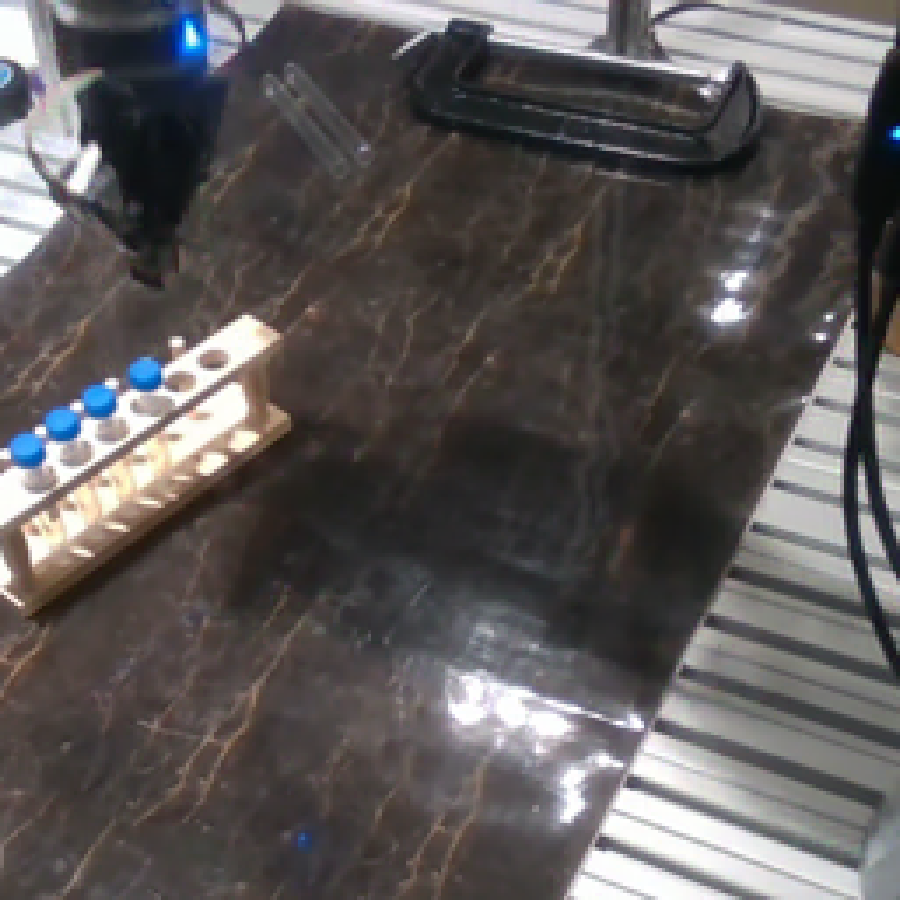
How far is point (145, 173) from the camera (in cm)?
83.1
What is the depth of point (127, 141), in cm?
81.1
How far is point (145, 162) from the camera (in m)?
0.825
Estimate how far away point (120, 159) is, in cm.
81.3
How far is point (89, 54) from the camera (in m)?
0.768
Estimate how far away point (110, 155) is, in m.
0.806
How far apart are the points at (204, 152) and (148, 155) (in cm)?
6.4
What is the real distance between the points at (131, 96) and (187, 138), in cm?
6.9
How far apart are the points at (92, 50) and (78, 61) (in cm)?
1.3
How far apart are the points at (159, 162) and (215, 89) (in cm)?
6.2
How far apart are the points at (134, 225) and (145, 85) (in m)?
0.087
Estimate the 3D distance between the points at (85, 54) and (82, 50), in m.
0.002
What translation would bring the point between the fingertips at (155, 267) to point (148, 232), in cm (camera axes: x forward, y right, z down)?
-4.5, 0.3, -0.9
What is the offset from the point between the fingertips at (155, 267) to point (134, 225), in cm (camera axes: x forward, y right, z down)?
-6.2, -0.2, -0.8
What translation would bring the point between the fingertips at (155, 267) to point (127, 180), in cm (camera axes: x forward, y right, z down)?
-6.1, -0.6, -3.2
